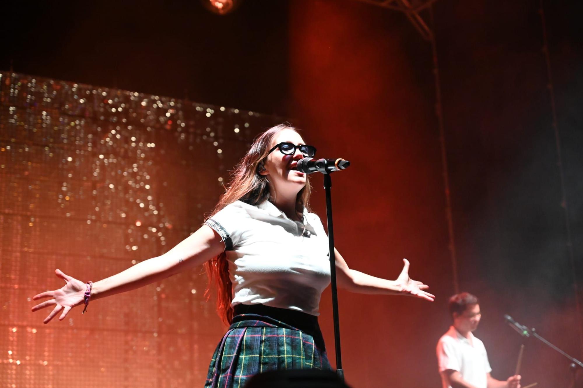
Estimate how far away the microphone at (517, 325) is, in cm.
449.6
